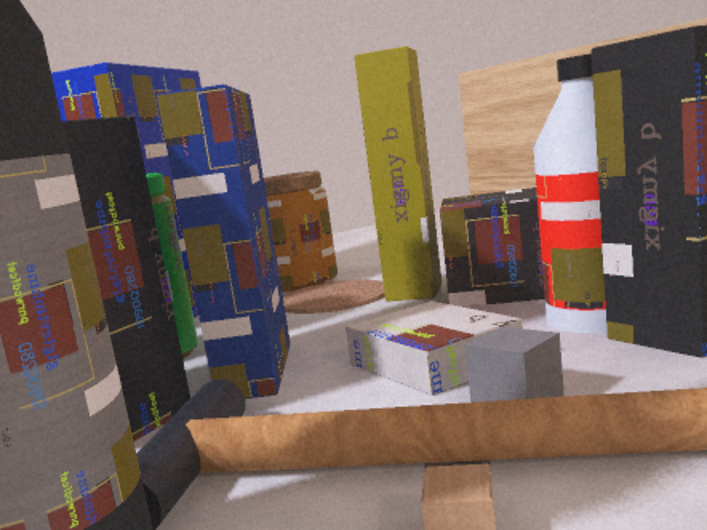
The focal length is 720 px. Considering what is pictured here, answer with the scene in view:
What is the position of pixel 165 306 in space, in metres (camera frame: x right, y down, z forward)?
(-0.106, 0.023, 0.404)

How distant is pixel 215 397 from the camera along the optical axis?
14.13 inches

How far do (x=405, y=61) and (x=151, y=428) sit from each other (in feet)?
1.116

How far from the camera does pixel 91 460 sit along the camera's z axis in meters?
0.215

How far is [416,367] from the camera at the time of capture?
0.396m

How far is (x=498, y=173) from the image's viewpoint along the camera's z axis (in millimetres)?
1144

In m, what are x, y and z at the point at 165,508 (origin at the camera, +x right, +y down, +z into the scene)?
(-0.075, 0.097, 0.281)

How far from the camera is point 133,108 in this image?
1.924 ft

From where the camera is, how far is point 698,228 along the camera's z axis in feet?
1.241

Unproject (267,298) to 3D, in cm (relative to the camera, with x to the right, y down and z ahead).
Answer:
(-5.2, 2.1, 43.8)

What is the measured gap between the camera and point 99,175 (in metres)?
0.368

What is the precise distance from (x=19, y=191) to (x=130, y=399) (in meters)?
0.204

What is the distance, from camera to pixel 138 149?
391 millimetres

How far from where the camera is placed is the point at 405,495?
0.942ft

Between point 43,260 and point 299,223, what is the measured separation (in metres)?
0.491
